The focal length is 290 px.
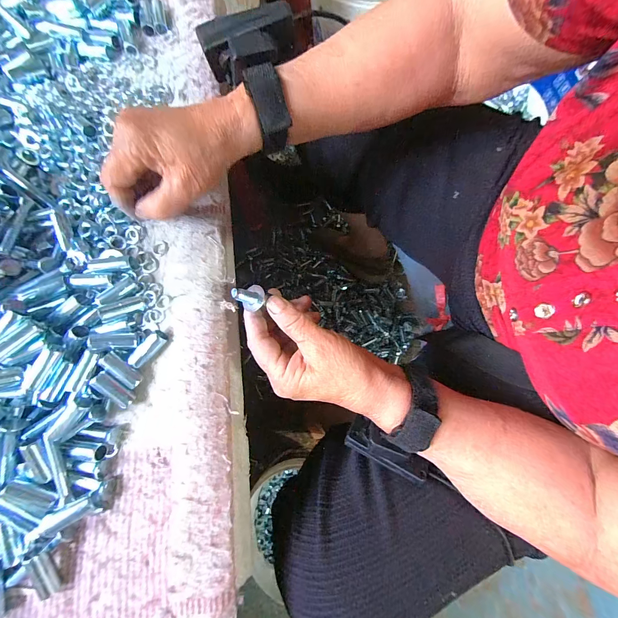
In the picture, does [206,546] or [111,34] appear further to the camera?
[111,34]

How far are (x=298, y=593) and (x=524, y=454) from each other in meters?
0.21

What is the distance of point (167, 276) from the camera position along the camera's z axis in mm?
255

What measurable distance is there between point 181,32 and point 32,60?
0.492 feet

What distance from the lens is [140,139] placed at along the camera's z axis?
0.635ft

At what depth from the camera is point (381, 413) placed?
214 mm

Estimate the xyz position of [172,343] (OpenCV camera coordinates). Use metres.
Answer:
(-0.114, 0.028, 0.239)

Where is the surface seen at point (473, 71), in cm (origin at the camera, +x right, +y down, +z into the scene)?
(12.7, -18.4, 22.3)

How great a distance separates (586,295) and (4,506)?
44.5cm

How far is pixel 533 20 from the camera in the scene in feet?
0.59

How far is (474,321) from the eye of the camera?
0.33 metres

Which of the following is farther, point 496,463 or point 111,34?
point 111,34

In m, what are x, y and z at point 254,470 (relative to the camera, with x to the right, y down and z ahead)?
(-0.122, 0.360, 0.640)

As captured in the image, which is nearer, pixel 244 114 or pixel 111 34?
pixel 244 114

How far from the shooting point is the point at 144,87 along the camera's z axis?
299 millimetres

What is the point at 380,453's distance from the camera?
240 mm

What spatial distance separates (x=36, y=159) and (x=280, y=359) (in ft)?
1.03

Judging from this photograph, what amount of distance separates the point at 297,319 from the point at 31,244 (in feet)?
0.88

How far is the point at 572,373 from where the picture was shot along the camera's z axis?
0.21 metres

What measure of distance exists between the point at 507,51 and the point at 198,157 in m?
0.23

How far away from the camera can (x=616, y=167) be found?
17.0 centimetres
